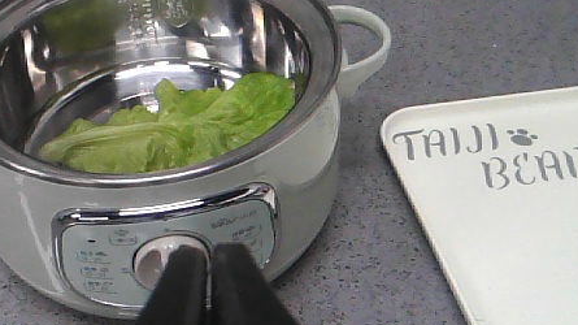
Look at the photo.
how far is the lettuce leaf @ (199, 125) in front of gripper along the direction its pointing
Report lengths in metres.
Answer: 0.287 m
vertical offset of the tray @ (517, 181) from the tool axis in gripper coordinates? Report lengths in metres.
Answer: 0.134 m down
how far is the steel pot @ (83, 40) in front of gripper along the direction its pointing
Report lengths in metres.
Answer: 0.366 m
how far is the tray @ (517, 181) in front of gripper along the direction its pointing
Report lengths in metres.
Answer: 0.312 m
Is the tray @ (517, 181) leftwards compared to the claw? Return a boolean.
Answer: False
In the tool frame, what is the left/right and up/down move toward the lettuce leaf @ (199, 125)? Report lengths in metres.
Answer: 0.002 m to the right / 0.080 m down
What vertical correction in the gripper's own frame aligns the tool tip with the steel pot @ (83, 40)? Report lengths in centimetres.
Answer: 4.3 cm down
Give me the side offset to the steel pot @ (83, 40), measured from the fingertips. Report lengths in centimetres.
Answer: 8.3 cm to the left
